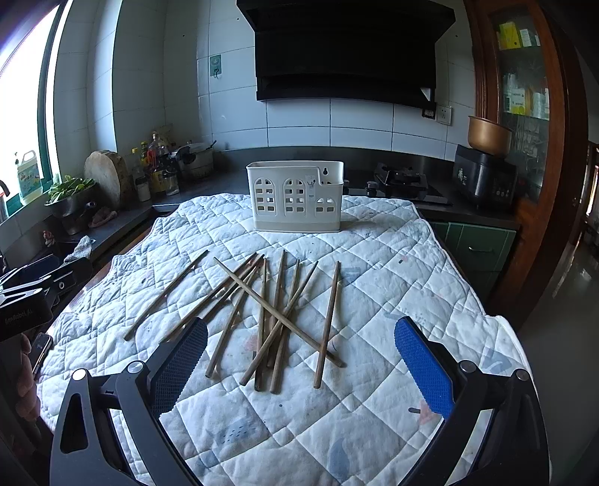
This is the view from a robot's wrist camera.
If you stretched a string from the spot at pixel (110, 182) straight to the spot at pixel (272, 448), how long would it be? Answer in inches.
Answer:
41.1 inches
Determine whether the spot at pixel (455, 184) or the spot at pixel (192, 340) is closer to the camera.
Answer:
the spot at pixel (192, 340)
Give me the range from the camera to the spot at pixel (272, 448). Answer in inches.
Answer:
6.0 inches
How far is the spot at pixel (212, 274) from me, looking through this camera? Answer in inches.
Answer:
14.7 inches
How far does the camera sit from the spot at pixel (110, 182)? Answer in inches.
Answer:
27.1 inches
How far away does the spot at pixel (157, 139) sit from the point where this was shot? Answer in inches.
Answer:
32.2 inches
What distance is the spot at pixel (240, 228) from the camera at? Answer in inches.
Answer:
20.1 inches
